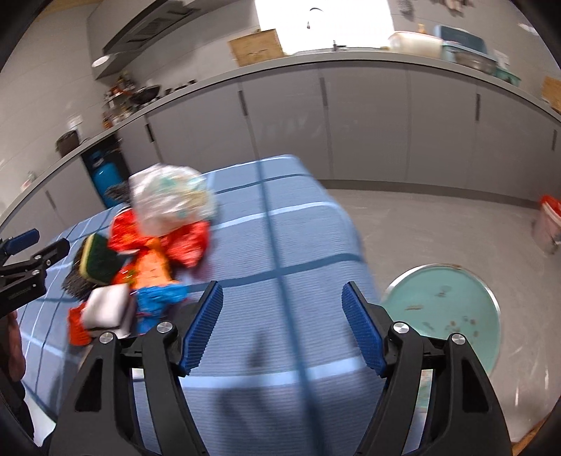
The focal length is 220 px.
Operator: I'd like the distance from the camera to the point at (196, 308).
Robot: It's about 8.6 centimeters away.
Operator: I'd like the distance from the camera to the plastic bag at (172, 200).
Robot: It's about 20.6 centimeters away.
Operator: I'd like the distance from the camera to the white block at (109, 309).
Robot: It's about 15.5 centimeters away.
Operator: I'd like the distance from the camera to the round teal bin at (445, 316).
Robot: It's about 30.3 centimeters away.
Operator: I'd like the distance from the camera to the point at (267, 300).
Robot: It's about 19.1 centimeters away.
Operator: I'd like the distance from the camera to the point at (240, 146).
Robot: It's about 119.9 centimeters away.
